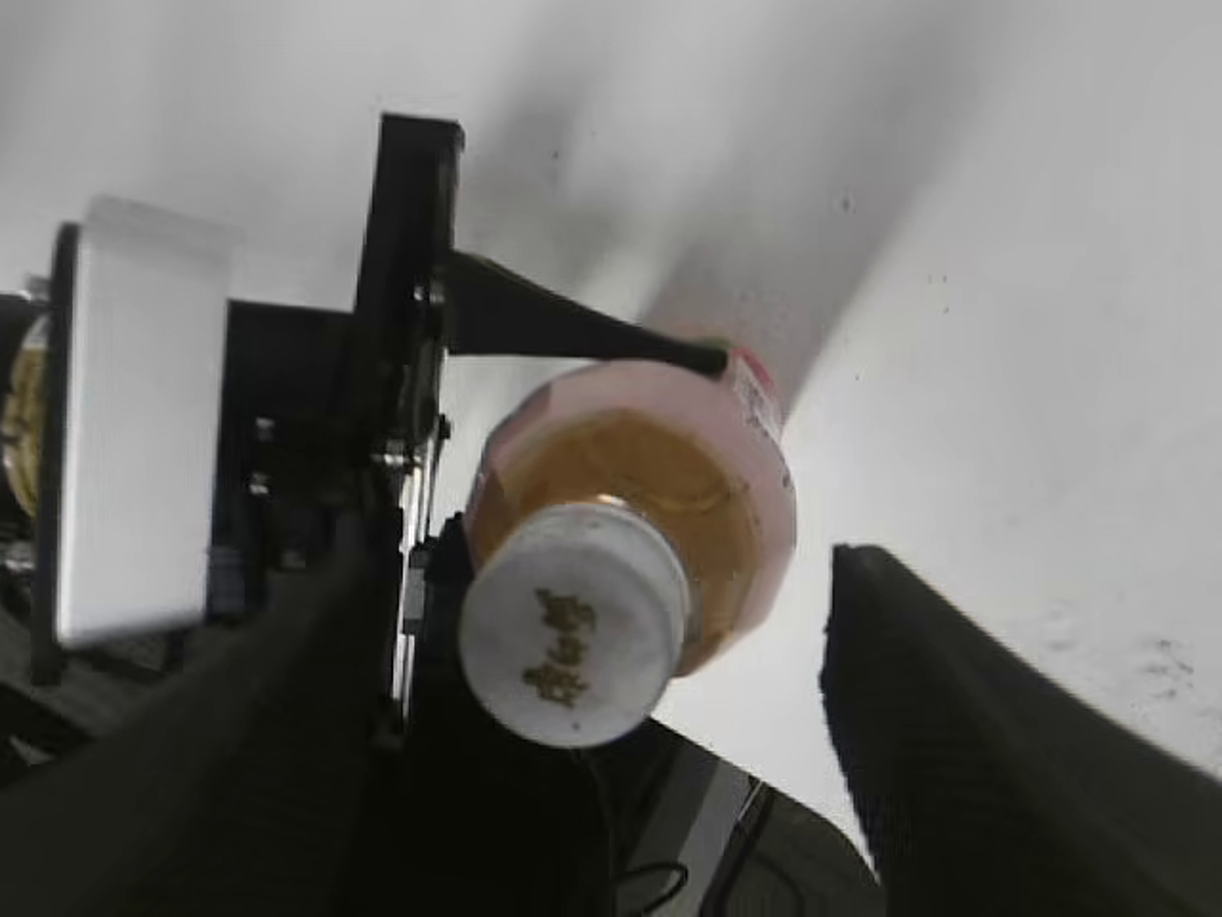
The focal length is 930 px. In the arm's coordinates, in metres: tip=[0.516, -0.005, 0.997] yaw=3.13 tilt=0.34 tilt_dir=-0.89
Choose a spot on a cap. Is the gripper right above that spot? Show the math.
Cap: pixel (569, 619)
Where the gripper would land: (607, 619)
Offset right in the picture ≈ -0.005 m
Offset up in the picture ≈ 0.000 m
Picture right, in the arm's axes = (cos(yaw), sin(yaw)) = (cos(3.13), sin(3.13)) = (-1.000, 0.012)
Picture up, in the arm's axes = (-sin(yaw), cos(yaw)) = (-0.012, -1.000)
Move = offset right × picture right + offset up × picture up = -0.005 × (-1.000, 0.012) + 0.000 × (-0.012, -1.000) = (0.005, 0.000) m
Target = tip + move = (0.516, -0.005) + (0.005, 0.000) = (0.521, -0.005) m
Distance to move = √(0.005² + 0.000²) = 0.005 m
Lined up (within 0.02 m)? 0.005 < 0.02, so yes
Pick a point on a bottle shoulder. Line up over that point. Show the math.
Bottle shoulder: pixel (736, 488)
Where the gripper would land: (607, 619)
Offset right in the picture ≈ 0.013 m
Offset up in the picture ≈ 0.007 m
Picture right, in the arm's axes = (cos(yaw), sin(yaw)) = (cos(3.13), sin(3.13)) = (-1.000, 0.012)
Picture up, in the arm's axes = (-sin(yaw), cos(yaw)) = (-0.012, -1.000)
Move = offset right × picture right + offset up × picture up = 0.013 × (-1.000, 0.012) + 0.007 × (-0.012, -1.000) = (-0.013, -0.007) m
Target = tip + move = (0.516, -0.005) + (-0.013, -0.007) = (0.503, -0.012) m
Distance to move = √((-0.013)² + (-0.007)²) = 0.015 m
Lined up before moving (within 0.02 m)? 0.015 < 0.02, so yes
